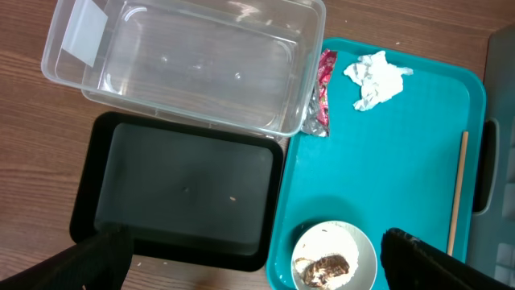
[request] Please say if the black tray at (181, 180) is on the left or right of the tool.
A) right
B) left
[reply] B) left
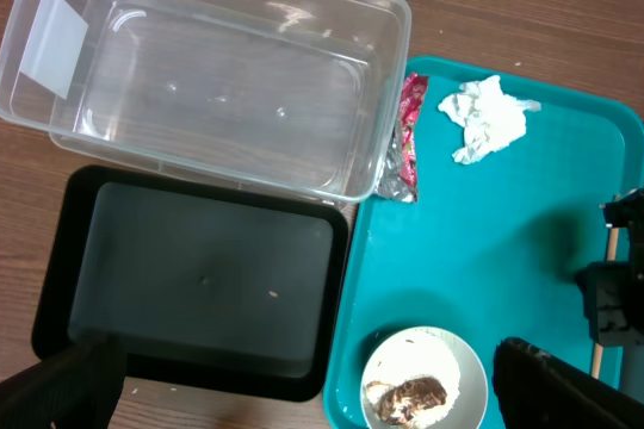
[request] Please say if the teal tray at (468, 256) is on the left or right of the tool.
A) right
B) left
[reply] A) right
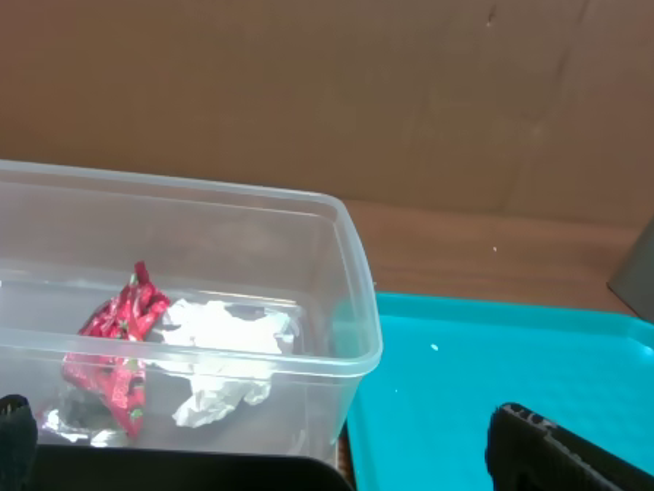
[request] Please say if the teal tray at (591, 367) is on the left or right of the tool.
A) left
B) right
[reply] B) right
